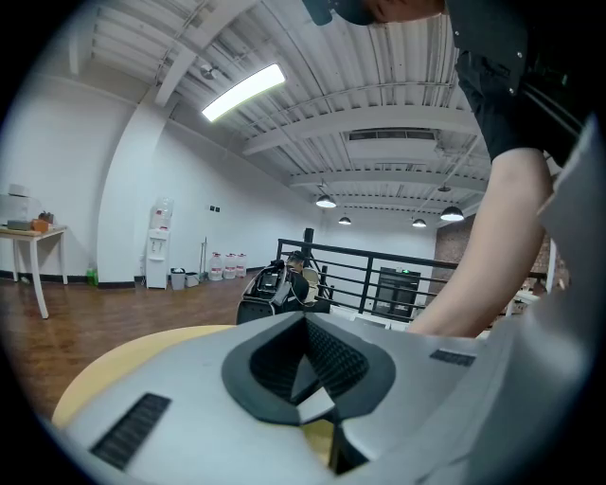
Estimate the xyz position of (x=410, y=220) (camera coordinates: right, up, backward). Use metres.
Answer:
(4.601, 0.888, -5.434)

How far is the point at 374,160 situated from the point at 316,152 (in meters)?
1.665

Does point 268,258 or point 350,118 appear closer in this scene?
point 350,118

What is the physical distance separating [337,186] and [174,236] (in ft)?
18.511

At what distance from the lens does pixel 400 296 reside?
139.83 inches

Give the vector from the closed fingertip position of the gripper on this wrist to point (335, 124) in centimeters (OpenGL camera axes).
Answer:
(57.9, 230.9, -219.8)

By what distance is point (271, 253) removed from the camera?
5.143 metres

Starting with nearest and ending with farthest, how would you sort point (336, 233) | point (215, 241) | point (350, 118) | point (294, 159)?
1. point (350, 118)
2. point (215, 241)
3. point (294, 159)
4. point (336, 233)

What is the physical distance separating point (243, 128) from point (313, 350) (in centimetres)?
444.0

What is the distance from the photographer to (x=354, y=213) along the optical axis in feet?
20.189

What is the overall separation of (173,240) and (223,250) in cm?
133.7

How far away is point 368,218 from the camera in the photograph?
5.946 m

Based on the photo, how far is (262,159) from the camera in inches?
168.12

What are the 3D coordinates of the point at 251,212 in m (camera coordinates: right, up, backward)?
(-1.682, 0.869, -4.264)

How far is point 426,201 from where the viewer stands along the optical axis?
459.4 cm

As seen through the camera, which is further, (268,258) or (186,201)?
(268,258)

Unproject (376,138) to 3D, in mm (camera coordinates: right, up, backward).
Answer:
(1475, 2119, -2433)

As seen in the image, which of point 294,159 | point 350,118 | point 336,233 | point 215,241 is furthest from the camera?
point 336,233

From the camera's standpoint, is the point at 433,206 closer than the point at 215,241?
No

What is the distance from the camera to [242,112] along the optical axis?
242.6 cm

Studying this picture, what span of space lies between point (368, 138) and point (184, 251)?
15.533 feet

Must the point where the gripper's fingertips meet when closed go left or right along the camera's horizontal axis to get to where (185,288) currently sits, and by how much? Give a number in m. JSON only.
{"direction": "left", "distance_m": 2.445}

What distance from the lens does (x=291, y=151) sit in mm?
3919

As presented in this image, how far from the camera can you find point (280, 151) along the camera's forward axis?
3957mm

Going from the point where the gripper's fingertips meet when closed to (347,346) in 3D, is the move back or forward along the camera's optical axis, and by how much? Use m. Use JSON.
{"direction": "back", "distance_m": 0.049}

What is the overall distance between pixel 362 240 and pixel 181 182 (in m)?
6.279

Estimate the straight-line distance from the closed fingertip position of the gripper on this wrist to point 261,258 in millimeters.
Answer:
4969
